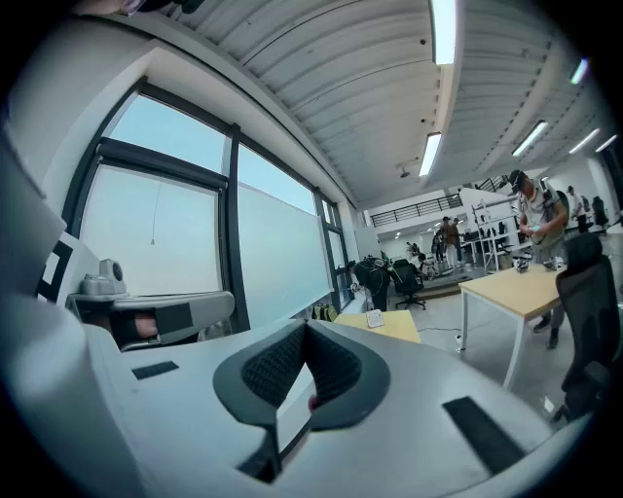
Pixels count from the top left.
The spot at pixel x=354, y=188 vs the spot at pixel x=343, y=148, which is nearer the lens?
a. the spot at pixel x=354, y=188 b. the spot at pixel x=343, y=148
b.
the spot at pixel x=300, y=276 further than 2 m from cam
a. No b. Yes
a.
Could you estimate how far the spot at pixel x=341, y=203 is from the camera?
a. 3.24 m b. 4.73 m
a.
